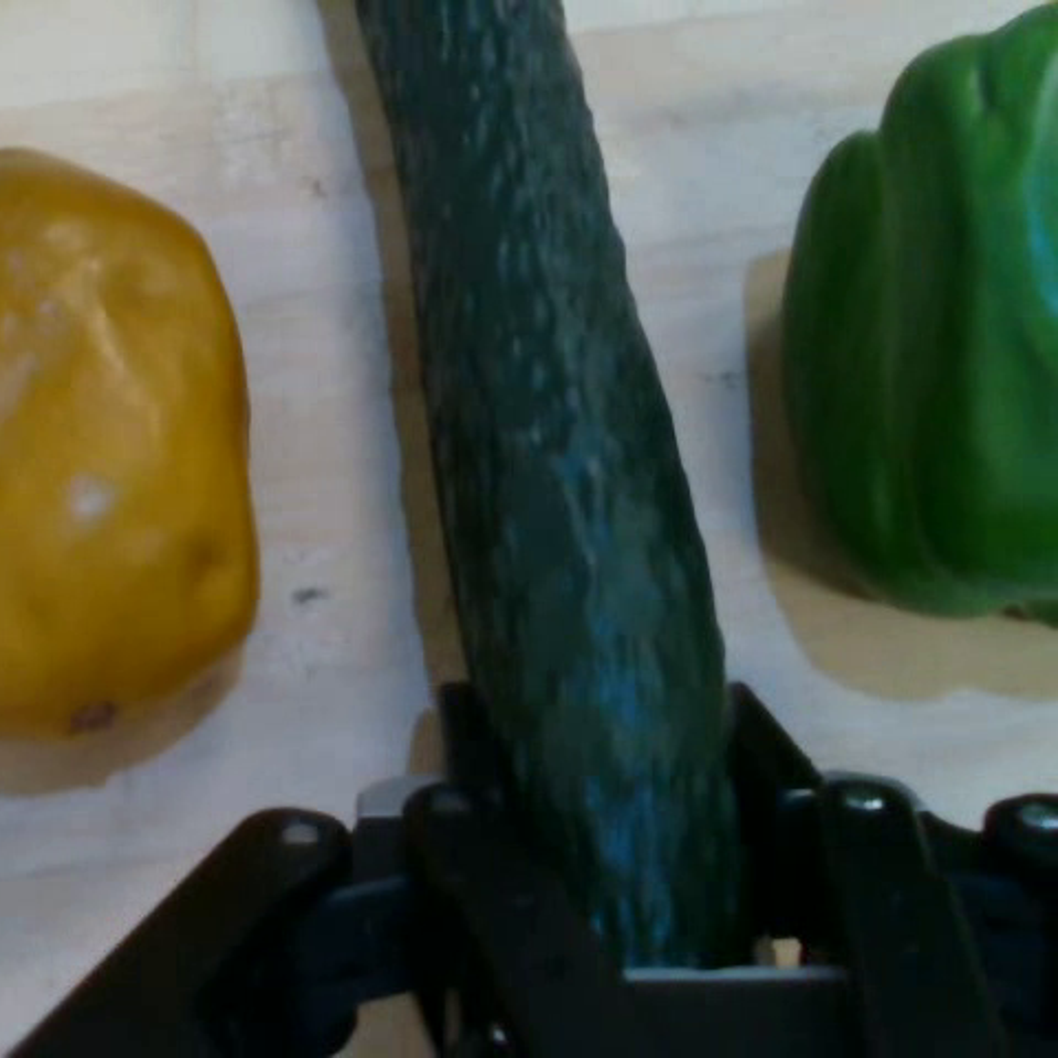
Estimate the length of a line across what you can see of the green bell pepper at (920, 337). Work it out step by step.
Actual size ~ 7.9 cm
Edge pixels: (920, 56), (920, 609)
Apparent size = 609 - 56 = 553 px
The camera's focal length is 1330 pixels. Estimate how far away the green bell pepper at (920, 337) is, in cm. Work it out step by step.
Depth = focal length * actual size / apparent size = 1330 * 7.9 / 553 = 19.0 cm
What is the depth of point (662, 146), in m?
0.25
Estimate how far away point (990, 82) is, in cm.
17.8
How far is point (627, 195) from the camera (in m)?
0.25
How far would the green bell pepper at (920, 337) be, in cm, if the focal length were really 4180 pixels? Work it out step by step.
Depth = focal length * actual size / apparent size = 4180 * 7.9 / 553 = 59.7 cm
